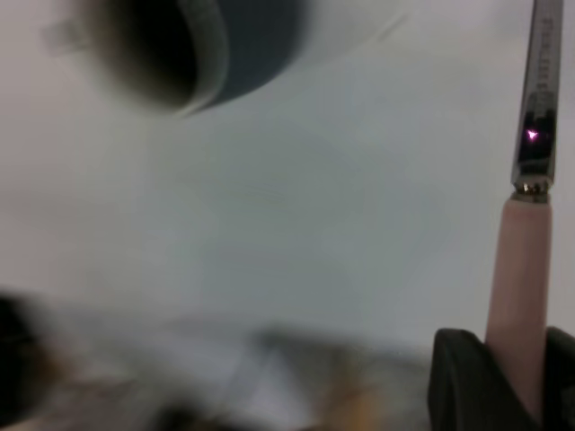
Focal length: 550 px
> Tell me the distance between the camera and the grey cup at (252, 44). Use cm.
32.9cm
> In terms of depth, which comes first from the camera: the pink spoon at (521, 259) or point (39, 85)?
The pink spoon at (521, 259)
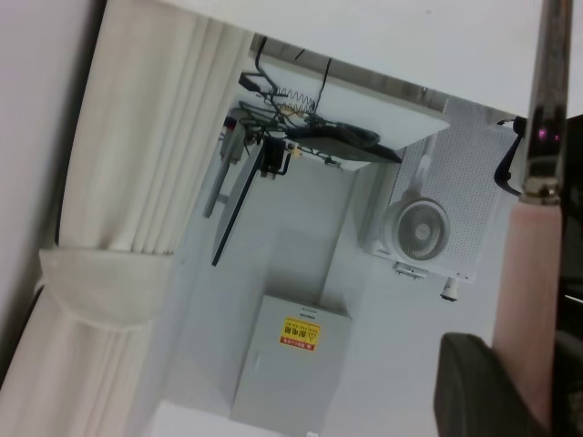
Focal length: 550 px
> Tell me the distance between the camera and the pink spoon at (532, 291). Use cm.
12.5cm
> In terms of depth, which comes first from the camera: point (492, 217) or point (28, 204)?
Point (28, 204)
